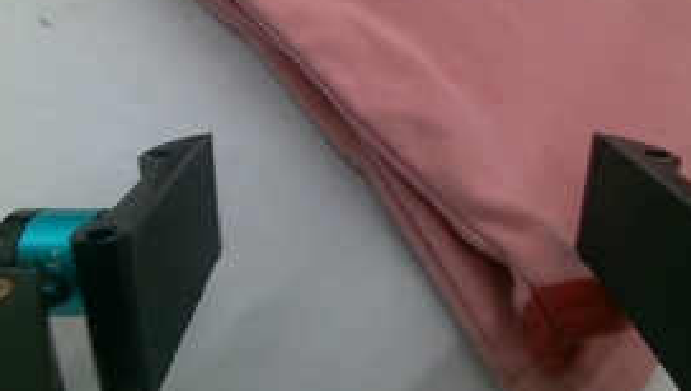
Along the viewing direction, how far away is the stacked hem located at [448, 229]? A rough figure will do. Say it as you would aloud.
ten centimetres
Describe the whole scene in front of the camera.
A folded pink cloth with layered edges lies on a pale, whitish surface, with a red patch near one corner. Two dark gripper fingers reach in from the left and right sides, and a shiny teal part shows behind the left one.
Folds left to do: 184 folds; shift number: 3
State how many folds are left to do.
There are 184 folds left to do.
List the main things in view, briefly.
Pink cloth, red patch, gripper fingers, teal part, pale surface
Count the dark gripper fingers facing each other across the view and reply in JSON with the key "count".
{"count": 2}
